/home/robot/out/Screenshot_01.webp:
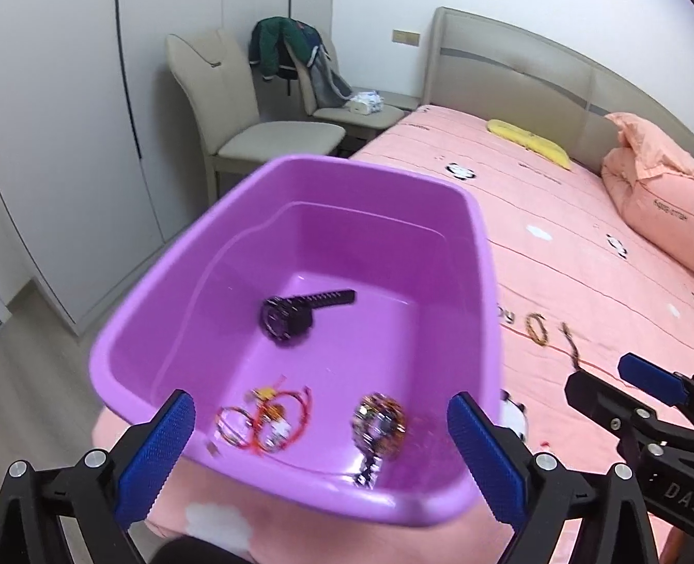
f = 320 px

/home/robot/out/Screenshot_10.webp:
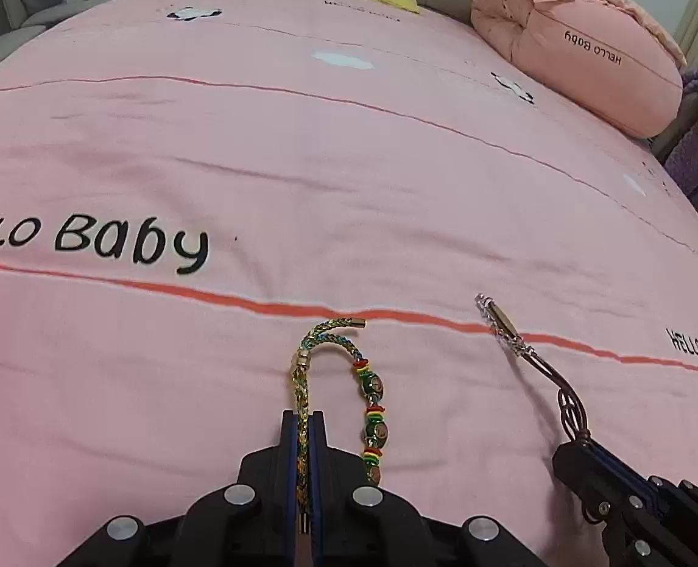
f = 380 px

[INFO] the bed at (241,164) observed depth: 21 centimeters
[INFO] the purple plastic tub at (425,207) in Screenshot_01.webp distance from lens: 38 centimeters
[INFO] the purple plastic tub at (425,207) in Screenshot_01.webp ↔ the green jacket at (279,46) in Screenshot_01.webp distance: 123 centimeters
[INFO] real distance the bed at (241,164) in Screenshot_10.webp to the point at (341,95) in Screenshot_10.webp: 17 centimeters
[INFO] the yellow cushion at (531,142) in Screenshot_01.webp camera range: 129 centimeters
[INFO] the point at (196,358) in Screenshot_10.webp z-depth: 13 centimeters
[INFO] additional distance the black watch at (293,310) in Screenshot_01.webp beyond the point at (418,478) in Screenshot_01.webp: 17 centimeters
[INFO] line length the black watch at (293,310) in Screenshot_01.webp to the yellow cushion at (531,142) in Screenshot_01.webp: 154 centimeters
